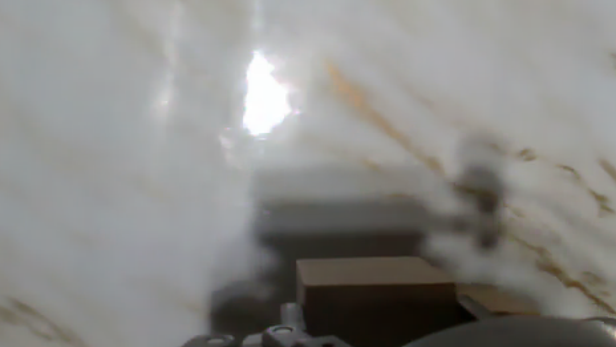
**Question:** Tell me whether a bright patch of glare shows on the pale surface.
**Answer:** Yes, it does.

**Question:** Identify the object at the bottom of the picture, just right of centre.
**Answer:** It is a box-shaped object with a tan top and a dark brown front.

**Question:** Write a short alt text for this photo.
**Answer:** Brown box-like object by a glossy marbled surface

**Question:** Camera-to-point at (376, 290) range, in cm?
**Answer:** about 18.4 centimeters

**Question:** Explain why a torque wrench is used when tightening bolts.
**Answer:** It lets you tighten a bolt to a set torque, so it is neither too loose nor too tight.

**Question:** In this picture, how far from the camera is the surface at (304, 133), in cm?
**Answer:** about 34.9 centimeters

